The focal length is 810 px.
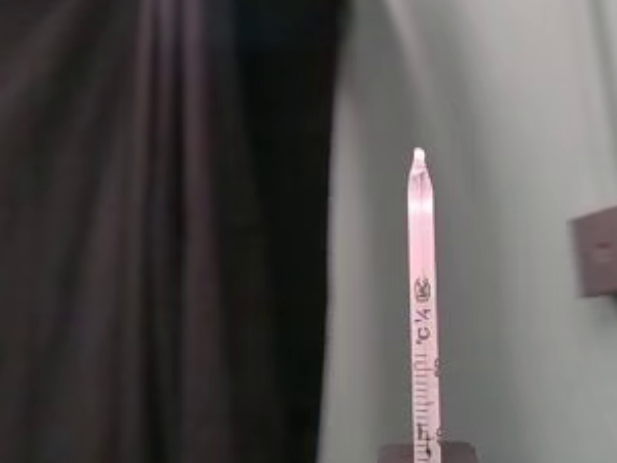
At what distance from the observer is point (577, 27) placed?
2.965ft

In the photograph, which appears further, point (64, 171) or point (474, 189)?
point (64, 171)

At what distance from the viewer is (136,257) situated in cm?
113.0

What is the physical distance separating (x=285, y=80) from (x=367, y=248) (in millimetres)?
310

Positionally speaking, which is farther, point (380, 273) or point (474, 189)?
point (380, 273)

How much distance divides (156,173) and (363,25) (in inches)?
19.25

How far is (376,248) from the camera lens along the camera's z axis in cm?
132.9

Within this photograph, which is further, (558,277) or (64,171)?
(64,171)

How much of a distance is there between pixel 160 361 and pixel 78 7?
1.972ft

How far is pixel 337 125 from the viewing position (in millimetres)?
1426

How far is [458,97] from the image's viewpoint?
1.125 metres

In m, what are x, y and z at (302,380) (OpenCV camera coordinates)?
(-0.007, 0.223, 1.243)

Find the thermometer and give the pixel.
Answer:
(425,380)

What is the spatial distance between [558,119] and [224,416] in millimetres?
523

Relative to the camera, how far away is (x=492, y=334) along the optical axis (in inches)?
41.09

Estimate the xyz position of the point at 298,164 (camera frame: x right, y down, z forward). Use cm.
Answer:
(-1.5, -10.9, 131.2)

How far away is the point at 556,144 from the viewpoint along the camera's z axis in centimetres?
93.3

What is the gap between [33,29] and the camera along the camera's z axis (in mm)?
1278
